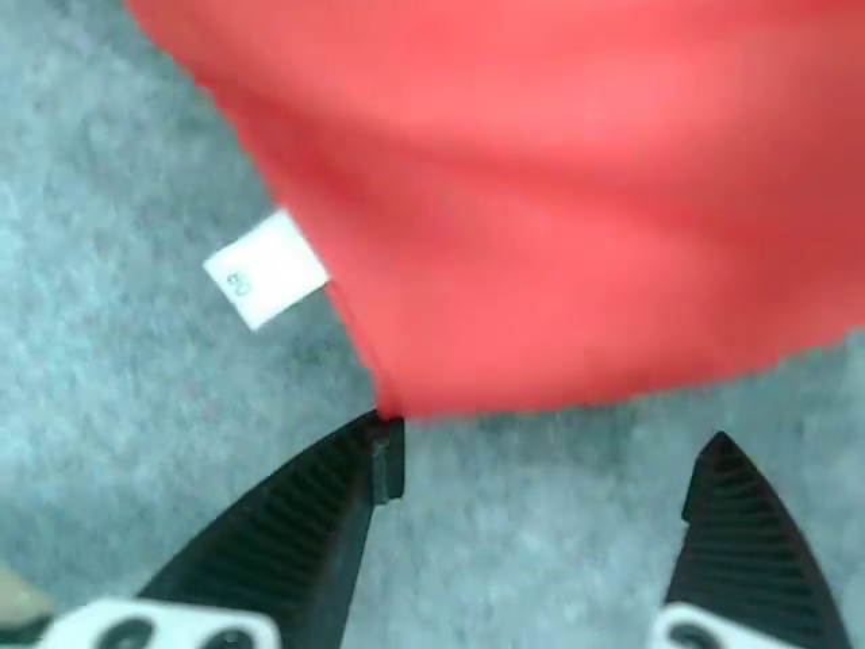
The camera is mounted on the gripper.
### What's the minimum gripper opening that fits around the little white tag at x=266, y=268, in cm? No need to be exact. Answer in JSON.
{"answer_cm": 2}

